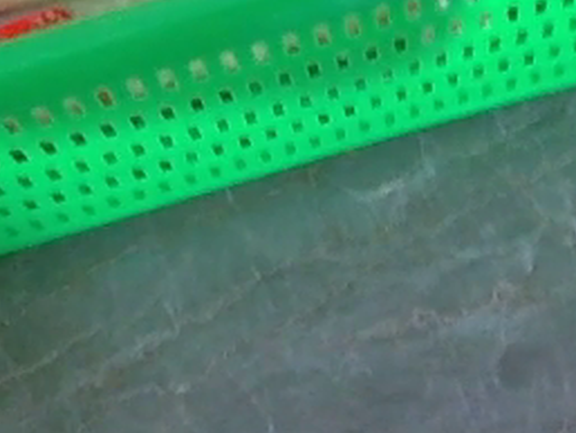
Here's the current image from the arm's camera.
(1) Could you check which is nearer to the camera, the point at (34, 66) or the point at (565, 117)?
Solution: the point at (34, 66)
